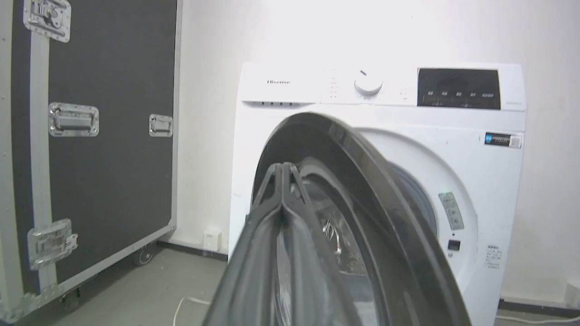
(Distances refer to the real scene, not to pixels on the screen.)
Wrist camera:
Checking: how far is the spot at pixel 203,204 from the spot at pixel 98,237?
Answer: 18.8 in
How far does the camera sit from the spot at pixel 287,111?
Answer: 20.0 in
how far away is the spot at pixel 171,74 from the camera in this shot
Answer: 44.2 in
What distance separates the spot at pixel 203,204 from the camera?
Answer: 48.0 in
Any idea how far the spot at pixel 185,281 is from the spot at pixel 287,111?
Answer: 38.4 in
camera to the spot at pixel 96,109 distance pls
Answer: 30.5 in
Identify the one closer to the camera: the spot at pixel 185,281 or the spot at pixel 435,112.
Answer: The spot at pixel 435,112
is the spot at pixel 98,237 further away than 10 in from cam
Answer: Yes
